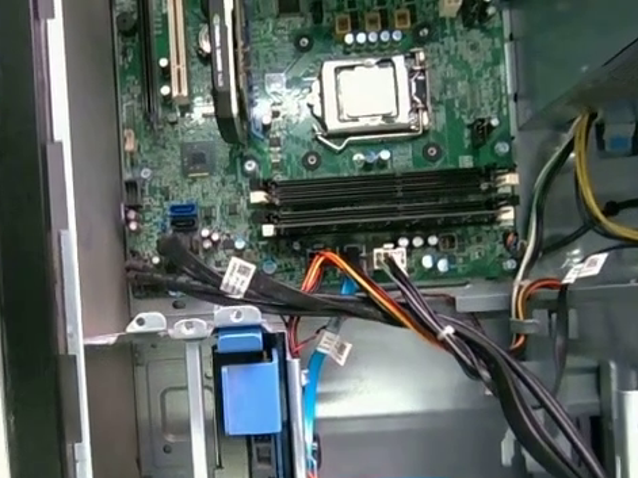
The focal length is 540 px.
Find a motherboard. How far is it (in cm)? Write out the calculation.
Location: (302, 121)
Edge pixels: (122, 135), (511, 135)
Size in pixels = 511 − 122 = 389 px
Physical size ≈ 24.4 cm
Depth = focal length × physical size ÷ size in pixels = 540 × 24.4 ÷ 389 = 33.9 cm
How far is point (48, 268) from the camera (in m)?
0.186
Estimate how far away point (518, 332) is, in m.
0.312
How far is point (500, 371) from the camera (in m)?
0.259
